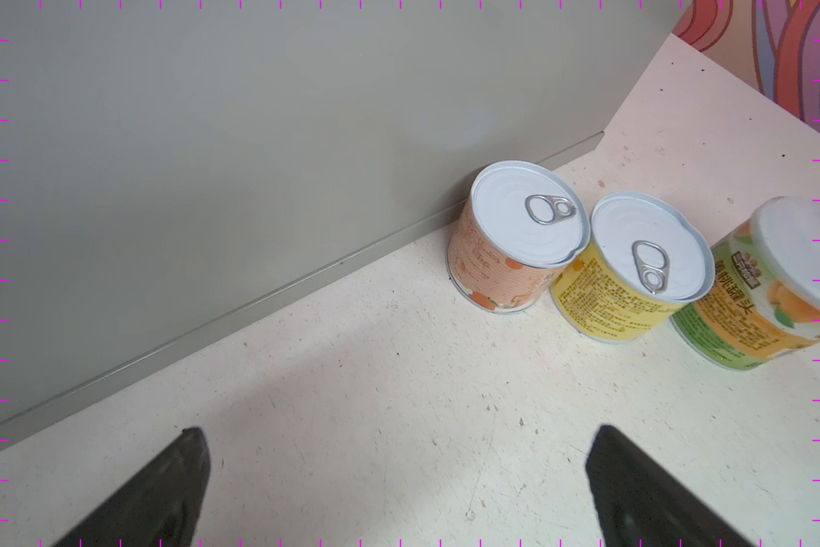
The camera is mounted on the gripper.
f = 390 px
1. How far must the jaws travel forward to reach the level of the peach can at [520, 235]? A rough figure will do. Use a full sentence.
Ignoring sideways offset, the peach can at [520, 235] is ahead of the fingertips along the gripper's axis by 141 mm.
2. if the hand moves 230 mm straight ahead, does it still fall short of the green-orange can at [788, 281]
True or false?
False.
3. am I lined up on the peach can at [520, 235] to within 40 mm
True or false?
False.
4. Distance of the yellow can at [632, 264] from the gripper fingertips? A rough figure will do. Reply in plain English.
Distance from the fingertips to the yellow can at [632, 264]: 196 mm.
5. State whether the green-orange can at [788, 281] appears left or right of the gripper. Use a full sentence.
The green-orange can at [788, 281] lies to the gripper's right.
